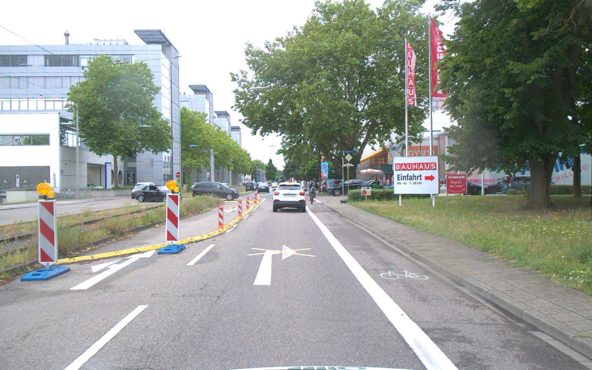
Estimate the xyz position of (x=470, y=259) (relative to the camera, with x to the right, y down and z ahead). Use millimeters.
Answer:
(3182, 1377, 9322)

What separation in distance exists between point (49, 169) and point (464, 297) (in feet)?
220

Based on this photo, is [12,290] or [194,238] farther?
[194,238]

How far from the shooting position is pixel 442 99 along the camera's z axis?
33610 mm

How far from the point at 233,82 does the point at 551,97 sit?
129ft

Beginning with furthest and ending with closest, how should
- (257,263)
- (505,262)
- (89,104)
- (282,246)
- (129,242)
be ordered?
(89,104) → (129,242) → (282,246) → (257,263) → (505,262)

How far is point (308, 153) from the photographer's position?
58.9 metres

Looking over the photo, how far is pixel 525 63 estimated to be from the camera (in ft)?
65.3

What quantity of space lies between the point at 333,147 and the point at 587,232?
49.2 m

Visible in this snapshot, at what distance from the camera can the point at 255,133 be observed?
55.3 meters

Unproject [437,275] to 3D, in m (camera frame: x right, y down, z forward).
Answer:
(2.36, 1.53, 8.60)

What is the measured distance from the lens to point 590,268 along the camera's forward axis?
6981 millimetres

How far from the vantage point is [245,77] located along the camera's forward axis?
56.3 metres

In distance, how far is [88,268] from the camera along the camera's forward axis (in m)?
9.47

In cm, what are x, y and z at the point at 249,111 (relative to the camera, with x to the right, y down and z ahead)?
(-569, -745, 5509)

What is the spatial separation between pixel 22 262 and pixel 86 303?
11.4 feet

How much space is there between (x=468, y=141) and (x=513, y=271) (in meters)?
13.5

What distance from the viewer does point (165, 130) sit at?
218ft

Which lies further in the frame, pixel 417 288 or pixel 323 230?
pixel 323 230

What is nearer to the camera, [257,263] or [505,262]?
[505,262]

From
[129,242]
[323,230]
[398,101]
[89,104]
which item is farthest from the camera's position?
[89,104]

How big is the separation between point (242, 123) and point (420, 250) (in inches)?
1899

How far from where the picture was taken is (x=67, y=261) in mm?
9823
